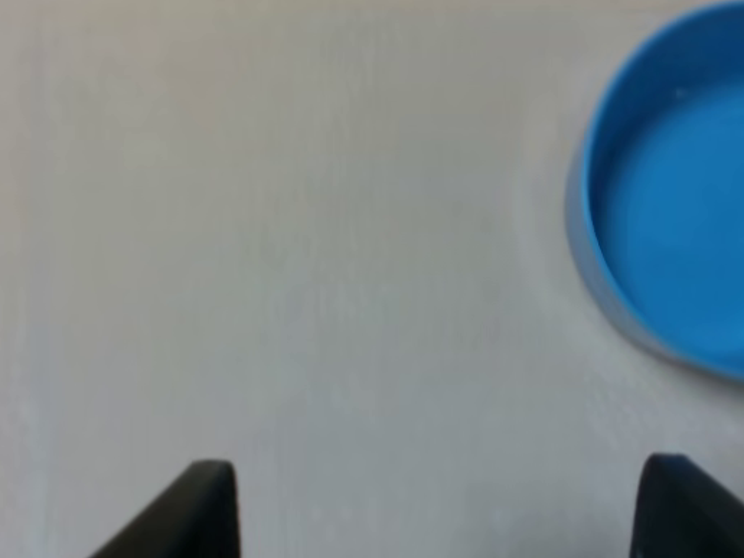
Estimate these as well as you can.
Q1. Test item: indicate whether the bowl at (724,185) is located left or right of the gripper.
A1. Right.

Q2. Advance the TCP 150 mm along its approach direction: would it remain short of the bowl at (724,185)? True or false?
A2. True.

